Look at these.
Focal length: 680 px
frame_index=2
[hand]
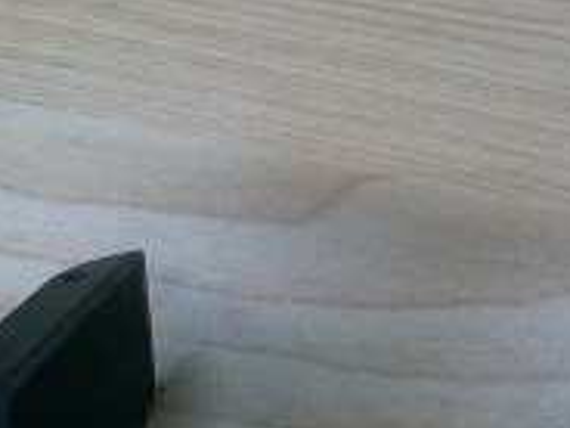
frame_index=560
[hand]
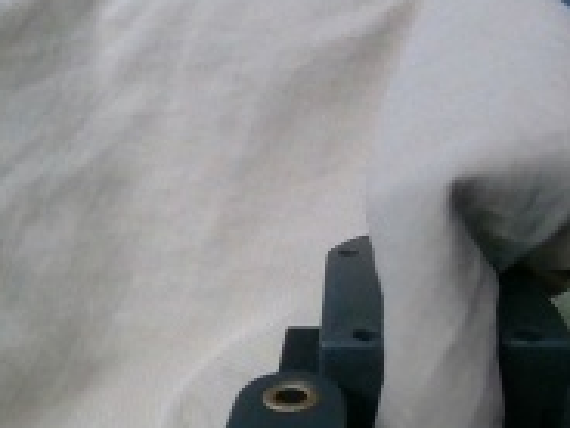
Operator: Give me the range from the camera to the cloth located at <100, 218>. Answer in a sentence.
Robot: Its depth is about 15.9 centimeters.
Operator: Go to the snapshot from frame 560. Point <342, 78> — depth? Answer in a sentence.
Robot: The camera is 15.2 centimeters from point <342, 78>.
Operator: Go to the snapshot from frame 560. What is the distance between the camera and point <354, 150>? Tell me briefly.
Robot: Roughly 14.8 centimeters from the viewpoint.
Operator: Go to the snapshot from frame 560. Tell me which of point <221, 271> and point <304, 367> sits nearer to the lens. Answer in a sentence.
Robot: Point <304, 367> is nearer the lens.
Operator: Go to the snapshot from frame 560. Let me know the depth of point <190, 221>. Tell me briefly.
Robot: Approximately 15.4 centimeters.
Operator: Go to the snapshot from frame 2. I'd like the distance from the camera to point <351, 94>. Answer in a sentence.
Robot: It's roughly 12.9 centimeters from the lens.
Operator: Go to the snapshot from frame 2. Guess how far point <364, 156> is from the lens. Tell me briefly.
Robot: 12.1 centimeters, roughly.
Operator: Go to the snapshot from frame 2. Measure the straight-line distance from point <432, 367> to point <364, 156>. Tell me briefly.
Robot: Approximately 4.0 centimeters.
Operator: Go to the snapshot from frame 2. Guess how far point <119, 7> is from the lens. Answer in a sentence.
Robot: It's roughly 14.6 centimeters from the lens.
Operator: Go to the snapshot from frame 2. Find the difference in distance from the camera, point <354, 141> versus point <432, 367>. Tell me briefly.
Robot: Looks like 2.3 centimeters.
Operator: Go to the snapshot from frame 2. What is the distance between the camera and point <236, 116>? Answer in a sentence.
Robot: It's roughly 12.8 centimeters from the lens.
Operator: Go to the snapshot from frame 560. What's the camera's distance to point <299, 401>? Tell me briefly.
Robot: Roughly 7.4 centimeters from the viewpoint.
